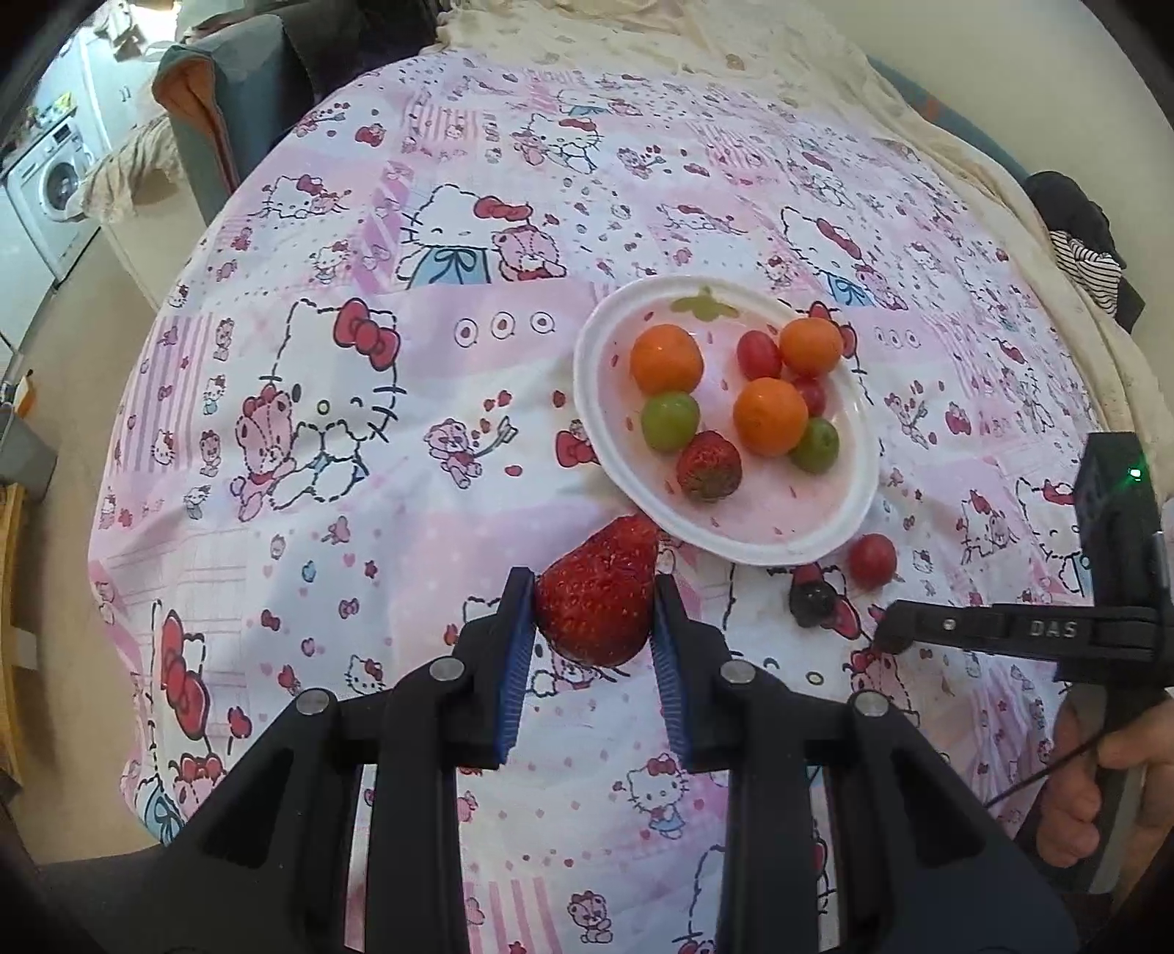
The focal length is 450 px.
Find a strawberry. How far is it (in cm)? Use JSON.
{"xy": [599, 599], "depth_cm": 10.2}
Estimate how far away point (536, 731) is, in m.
0.168
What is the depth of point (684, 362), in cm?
23.7
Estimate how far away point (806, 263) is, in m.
0.337
